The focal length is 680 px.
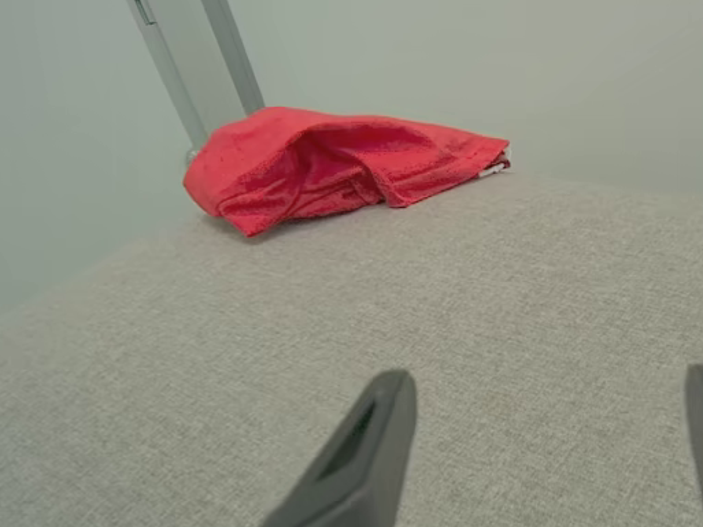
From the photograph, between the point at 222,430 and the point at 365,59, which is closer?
the point at 222,430

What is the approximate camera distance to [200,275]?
448mm

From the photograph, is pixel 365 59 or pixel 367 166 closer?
pixel 367 166

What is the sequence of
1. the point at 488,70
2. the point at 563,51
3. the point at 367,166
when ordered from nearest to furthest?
the point at 367,166
the point at 563,51
the point at 488,70

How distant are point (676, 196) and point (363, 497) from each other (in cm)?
37.2

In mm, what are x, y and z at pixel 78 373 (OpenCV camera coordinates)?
(-136, 58, 386)

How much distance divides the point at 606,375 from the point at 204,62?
40.83 inches

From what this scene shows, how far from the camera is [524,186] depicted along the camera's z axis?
45.7 centimetres

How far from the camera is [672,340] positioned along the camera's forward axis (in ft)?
0.83

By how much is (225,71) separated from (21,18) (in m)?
0.29

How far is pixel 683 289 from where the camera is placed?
0.926 feet

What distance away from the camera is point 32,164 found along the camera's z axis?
3.362ft

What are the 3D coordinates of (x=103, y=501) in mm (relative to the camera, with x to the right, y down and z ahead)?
(-96, 95, 288)

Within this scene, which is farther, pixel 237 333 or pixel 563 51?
pixel 563 51

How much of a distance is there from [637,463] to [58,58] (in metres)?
1.00

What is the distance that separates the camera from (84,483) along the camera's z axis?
0.991 feet

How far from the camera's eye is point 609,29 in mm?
673

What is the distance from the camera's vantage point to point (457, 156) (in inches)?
19.22

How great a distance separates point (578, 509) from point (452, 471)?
0.05m

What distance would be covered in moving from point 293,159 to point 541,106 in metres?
0.43

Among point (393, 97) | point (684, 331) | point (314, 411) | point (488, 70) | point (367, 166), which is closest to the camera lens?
point (684, 331)

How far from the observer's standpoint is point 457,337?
300 millimetres

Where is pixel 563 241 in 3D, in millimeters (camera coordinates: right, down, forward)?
(113, -13, 356)
